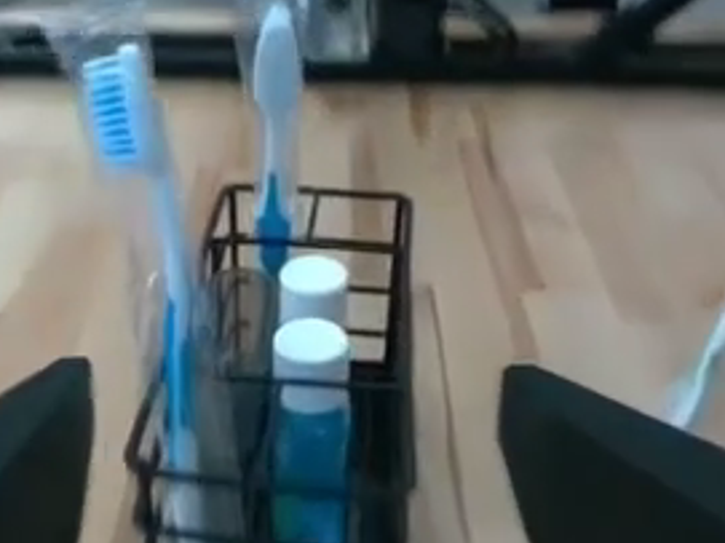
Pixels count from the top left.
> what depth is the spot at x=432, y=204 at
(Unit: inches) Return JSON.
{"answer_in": 22.3}
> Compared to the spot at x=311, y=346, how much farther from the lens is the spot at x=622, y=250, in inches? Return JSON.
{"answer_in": 9.9}
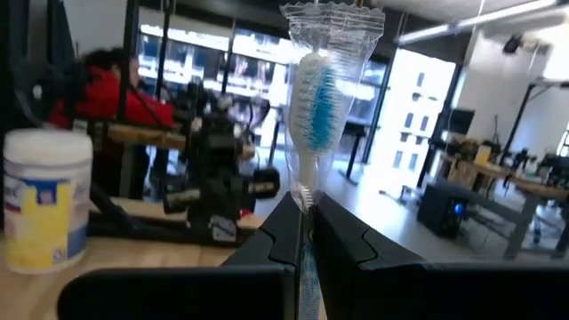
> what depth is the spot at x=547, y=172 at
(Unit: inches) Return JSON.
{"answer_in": 107.4}
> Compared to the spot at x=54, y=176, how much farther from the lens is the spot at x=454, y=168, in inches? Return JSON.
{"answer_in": 116.5}
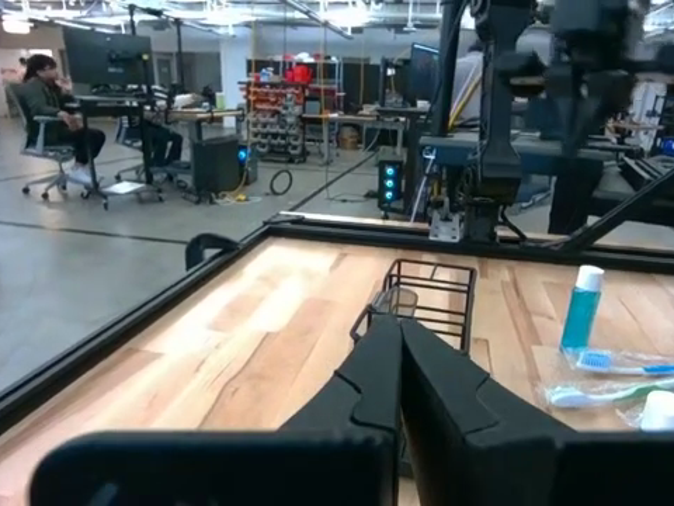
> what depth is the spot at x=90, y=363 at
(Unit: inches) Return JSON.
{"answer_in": 17.2}
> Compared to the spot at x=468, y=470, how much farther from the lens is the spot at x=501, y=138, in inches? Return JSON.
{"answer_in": 23.7}
